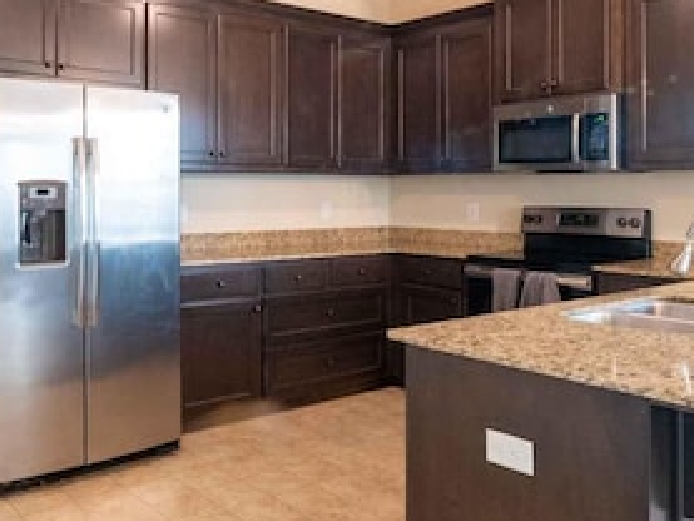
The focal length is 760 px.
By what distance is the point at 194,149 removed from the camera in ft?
13.8

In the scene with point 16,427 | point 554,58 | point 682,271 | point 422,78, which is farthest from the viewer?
point 422,78

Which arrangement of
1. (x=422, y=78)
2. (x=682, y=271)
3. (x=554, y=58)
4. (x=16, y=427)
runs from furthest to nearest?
(x=422, y=78) > (x=554, y=58) > (x=16, y=427) > (x=682, y=271)

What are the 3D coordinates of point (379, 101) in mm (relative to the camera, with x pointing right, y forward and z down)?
(204, 5190, -1108)

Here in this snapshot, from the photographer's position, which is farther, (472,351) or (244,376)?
(244,376)

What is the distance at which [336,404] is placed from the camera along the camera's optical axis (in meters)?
4.75

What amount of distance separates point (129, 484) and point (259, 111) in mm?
2266

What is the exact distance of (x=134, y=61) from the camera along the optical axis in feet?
12.8

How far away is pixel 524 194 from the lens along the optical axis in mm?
4942

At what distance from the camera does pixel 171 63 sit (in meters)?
4.05

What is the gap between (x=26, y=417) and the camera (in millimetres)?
3189

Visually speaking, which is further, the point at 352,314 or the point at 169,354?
the point at 352,314

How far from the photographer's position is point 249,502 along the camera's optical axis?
3223mm

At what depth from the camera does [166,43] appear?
403 centimetres

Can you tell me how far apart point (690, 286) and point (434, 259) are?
81.2 inches

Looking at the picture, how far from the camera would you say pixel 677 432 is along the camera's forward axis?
166 cm

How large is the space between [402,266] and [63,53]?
8.45 feet

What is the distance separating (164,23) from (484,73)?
1987 millimetres

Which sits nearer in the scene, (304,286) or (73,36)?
(73,36)

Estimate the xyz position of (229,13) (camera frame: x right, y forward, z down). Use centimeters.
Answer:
(-70, 430, -146)

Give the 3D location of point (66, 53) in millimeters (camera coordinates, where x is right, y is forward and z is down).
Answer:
(-1429, 3618, -1050)

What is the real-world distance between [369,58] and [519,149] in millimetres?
1308

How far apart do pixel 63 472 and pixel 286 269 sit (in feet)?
5.61
